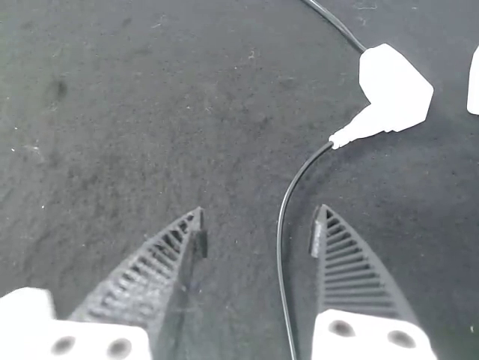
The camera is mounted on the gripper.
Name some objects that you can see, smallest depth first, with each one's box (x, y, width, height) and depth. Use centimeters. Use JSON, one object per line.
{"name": "white plastic object", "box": [311, 310, 126, 50], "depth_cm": 7.7}
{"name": "white plastic object", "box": [329, 44, 104, 105], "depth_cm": 19.1}
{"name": "white plastic object", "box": [467, 47, 12, 68], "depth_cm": 20.2}
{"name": "thin gray cable", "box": [302, 0, 65, 53], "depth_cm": 25.6}

